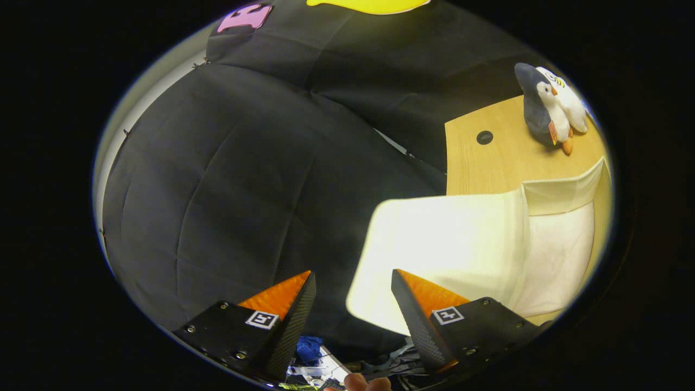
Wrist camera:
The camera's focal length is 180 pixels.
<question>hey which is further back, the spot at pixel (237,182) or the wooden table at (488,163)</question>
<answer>The spot at pixel (237,182)</answer>
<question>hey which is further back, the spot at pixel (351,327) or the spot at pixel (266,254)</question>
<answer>The spot at pixel (351,327)</answer>
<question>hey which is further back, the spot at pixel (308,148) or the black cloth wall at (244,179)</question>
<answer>The spot at pixel (308,148)</answer>
